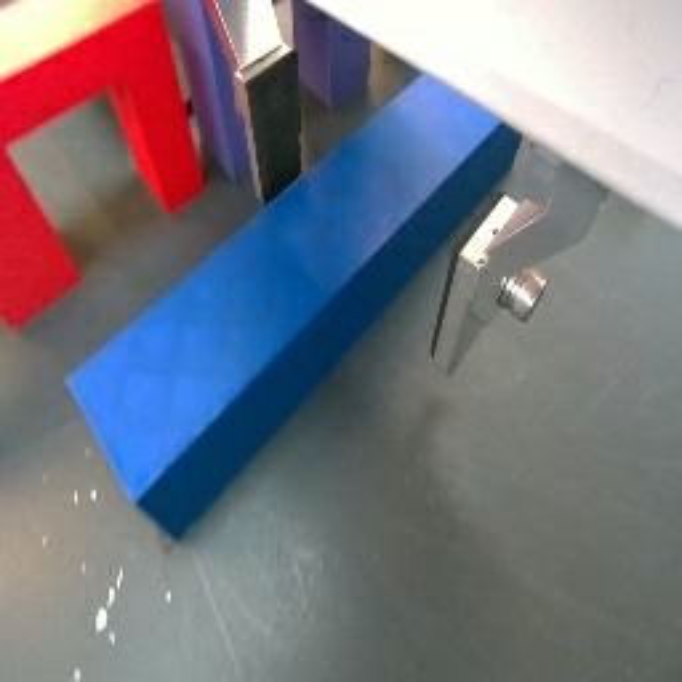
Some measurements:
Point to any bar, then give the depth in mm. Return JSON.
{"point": [294, 323], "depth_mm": 125}
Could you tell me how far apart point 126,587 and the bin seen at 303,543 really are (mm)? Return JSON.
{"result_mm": null}
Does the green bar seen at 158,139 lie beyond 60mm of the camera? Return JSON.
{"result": null}
